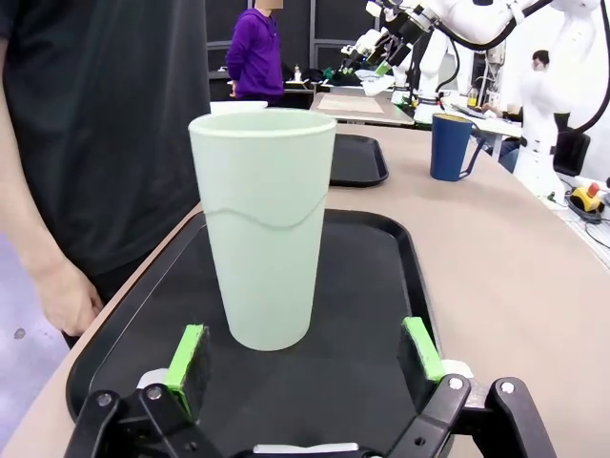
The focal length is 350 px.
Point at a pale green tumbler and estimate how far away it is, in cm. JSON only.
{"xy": [263, 162], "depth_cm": 16.7}
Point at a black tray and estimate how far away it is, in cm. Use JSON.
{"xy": [334, 388], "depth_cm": 21.5}
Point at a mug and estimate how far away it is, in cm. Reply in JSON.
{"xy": [452, 131], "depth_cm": 54.7}
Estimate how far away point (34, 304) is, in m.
1.46
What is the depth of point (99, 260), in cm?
38.4
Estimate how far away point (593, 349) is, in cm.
22.4
